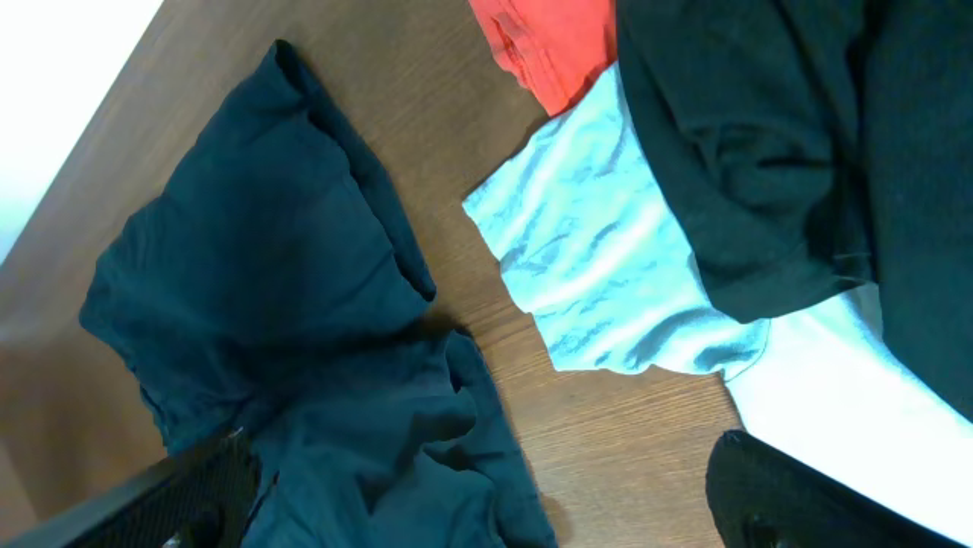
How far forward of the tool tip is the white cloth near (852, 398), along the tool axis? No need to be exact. Roughly 5 inches
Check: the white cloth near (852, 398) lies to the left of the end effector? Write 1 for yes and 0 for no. 0
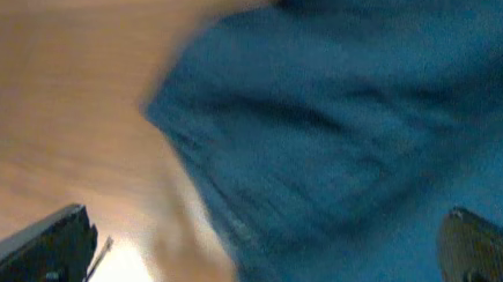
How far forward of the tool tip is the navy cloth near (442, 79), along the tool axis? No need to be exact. Roughly 8 inches
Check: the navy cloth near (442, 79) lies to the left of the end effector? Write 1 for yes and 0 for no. 0
